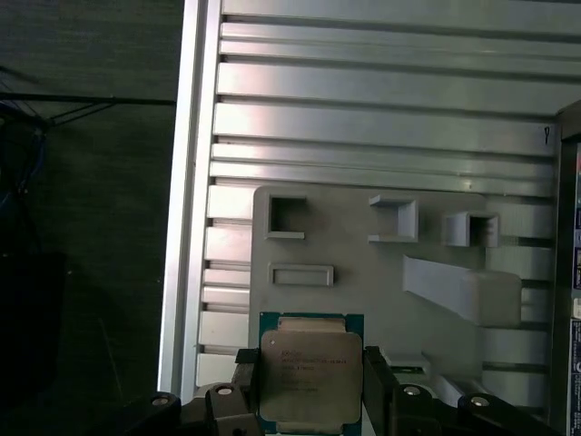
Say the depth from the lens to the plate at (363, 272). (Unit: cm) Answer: 33.4 centimeters
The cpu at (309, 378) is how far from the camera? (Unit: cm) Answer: 15.0 centimeters
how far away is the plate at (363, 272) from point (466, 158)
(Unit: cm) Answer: 14.8 centimeters
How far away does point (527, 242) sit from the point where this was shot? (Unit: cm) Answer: 34.2 centimeters
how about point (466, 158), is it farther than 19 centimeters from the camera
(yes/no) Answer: yes
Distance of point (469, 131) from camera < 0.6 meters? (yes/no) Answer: yes
